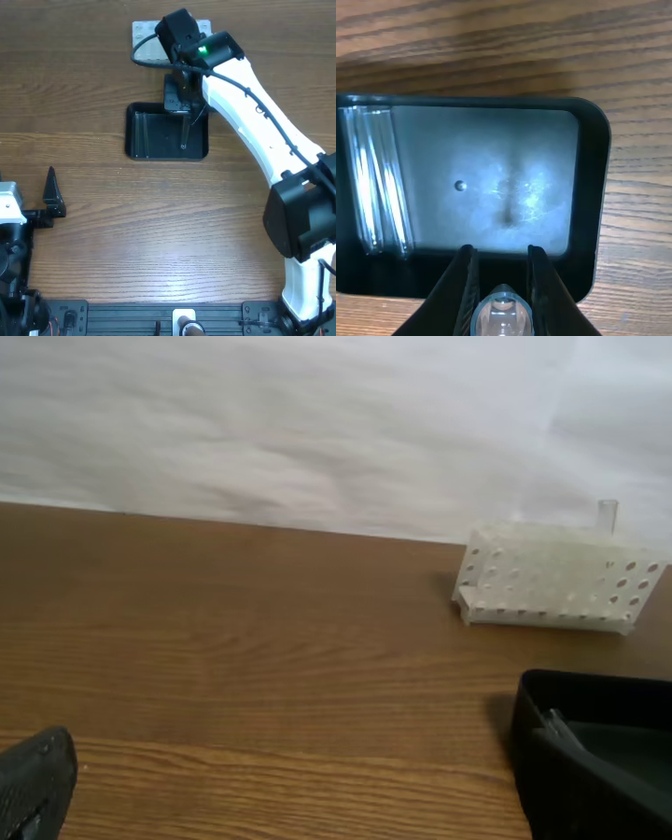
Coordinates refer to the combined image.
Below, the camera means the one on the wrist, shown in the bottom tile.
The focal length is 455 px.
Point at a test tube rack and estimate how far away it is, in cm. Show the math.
Location: (559, 585)
Opposite edges: (463, 556), (663, 570)
Size in pixels = sqrt((663 - 463)^2 + (570 - 556)^2) = 200 px
Actual size: about 19.1 cm
Distance = focal length * actual size / size in pixels = 455 * 19.1 / 200 = 43.5 cm
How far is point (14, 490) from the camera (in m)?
0.627
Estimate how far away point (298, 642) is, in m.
0.416
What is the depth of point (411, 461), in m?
0.584
